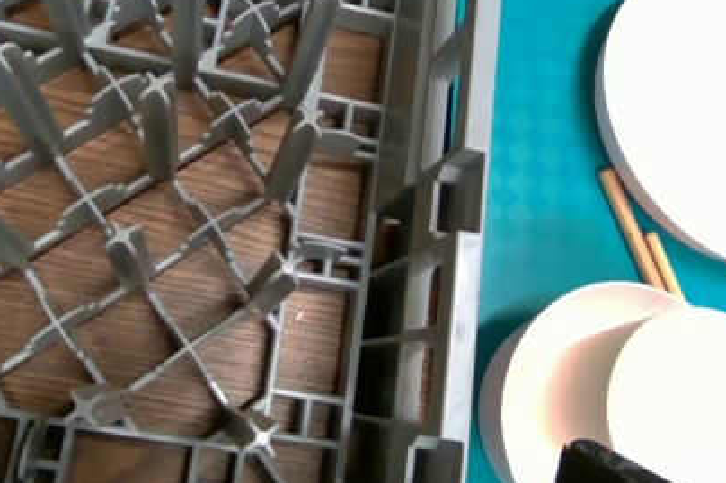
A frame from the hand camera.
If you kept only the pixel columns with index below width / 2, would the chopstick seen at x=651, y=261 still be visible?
no
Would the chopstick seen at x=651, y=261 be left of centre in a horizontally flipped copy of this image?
yes
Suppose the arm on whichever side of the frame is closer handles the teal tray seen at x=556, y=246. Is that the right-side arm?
yes
